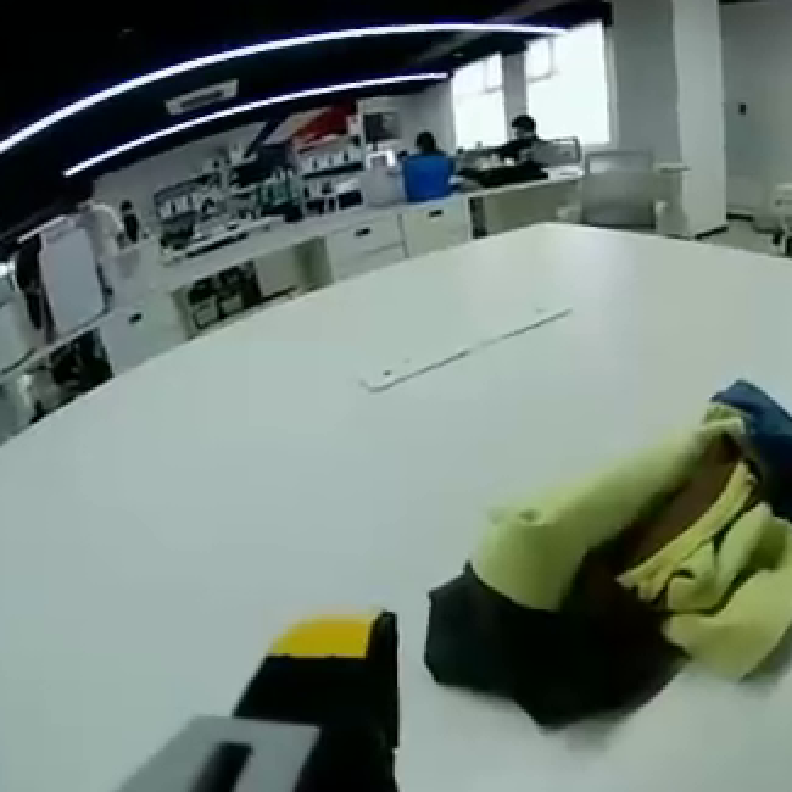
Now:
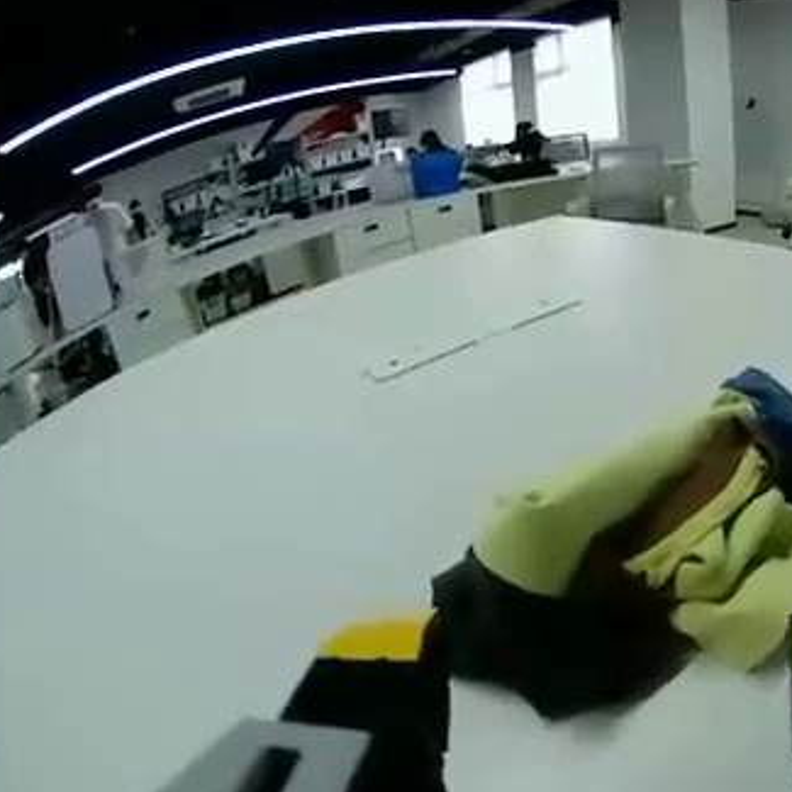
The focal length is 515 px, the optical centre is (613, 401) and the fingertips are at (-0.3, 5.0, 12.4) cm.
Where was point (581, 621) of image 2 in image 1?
[576, 634]
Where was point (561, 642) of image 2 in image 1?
[557, 653]
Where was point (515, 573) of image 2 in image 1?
[512, 589]
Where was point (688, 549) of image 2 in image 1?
[679, 564]
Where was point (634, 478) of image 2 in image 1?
[627, 495]
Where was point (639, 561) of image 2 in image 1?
[632, 576]
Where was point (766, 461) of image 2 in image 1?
[755, 476]
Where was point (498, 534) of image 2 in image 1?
[495, 551]
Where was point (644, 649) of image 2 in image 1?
[637, 659]
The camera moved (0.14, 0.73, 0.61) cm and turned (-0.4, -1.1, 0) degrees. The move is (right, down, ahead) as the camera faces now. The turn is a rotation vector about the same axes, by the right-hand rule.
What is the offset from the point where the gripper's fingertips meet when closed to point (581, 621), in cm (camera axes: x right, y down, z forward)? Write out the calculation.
Same point in image 1: (576, 634)
Lens distortion: too large to triangulate
Depth ≈ 21.2 cm
Right of the camera ≈ -1.4 cm
Down from the camera ≈ 9.7 cm
Offset = (right, down, depth) - fingertips = (-1.4, 9.7, 21.2) - (-0.3, 5.0, 12.4) = (-1.1, 4.7, 8.8) cm
Between the fingers? no
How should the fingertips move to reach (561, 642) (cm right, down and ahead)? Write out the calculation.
Same point in image 1: (557, 653)
Lens distortion: too large to triangulate
Depth ≈ 20.7 cm
Right of the camera ≈ -2.2 cm
Down from the camera ≈ 10.5 cm
Offset = (right, down, depth) - fingertips = (-2.2, 10.5, 20.7) - (-0.3, 5.0, 12.4) = (-1.9, 5.5, 8.3) cm
Between the fingers? no
